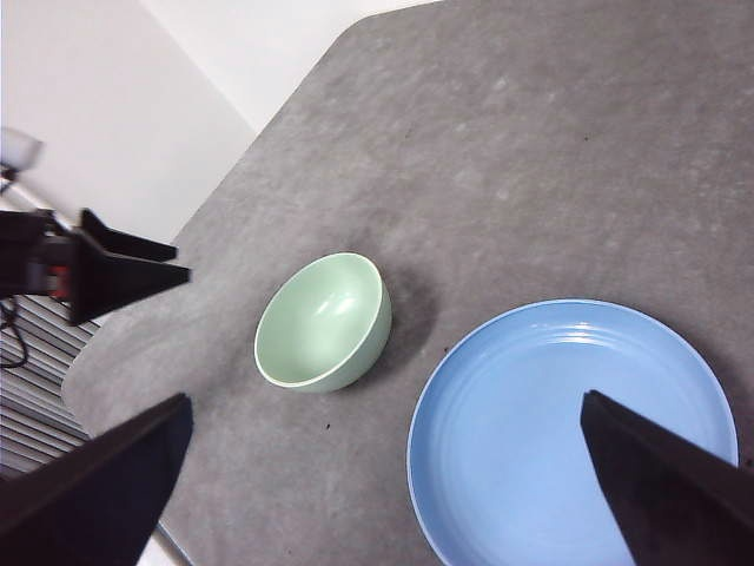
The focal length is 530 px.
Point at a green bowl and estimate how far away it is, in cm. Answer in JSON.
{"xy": [323, 329], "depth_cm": 53.0}
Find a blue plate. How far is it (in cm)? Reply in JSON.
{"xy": [503, 486], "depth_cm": 34.5}
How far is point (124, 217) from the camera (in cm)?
132.3
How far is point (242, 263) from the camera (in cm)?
67.9
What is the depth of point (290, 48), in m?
1.097
